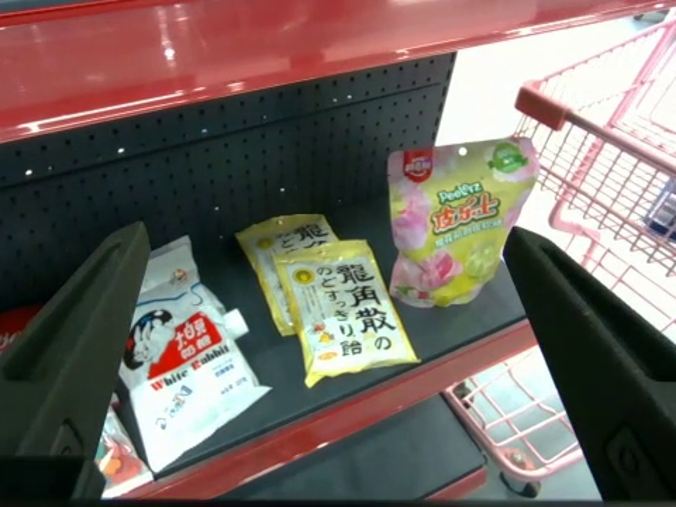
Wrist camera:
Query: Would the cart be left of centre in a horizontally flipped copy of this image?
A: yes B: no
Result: A
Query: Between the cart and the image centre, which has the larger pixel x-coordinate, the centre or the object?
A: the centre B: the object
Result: B
